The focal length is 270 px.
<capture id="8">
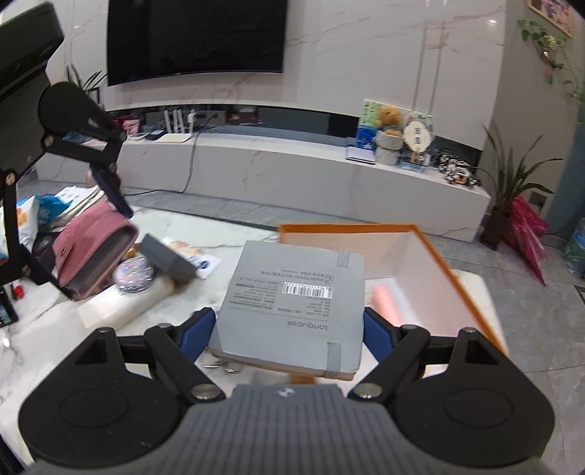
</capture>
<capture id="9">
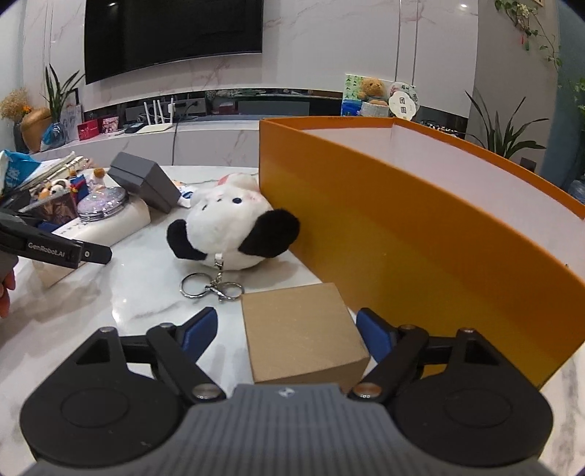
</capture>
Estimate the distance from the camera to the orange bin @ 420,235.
13.5 cm
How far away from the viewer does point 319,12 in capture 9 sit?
102.2 cm
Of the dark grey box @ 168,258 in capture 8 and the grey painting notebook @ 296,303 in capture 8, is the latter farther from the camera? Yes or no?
no
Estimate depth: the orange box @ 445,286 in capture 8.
32.2 cm
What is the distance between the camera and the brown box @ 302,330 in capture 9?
13.6 cm
